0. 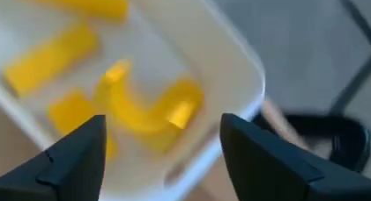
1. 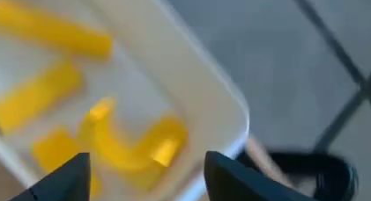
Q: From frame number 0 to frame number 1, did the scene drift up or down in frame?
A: down
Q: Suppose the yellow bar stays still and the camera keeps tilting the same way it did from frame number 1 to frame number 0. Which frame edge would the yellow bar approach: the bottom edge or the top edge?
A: the top edge
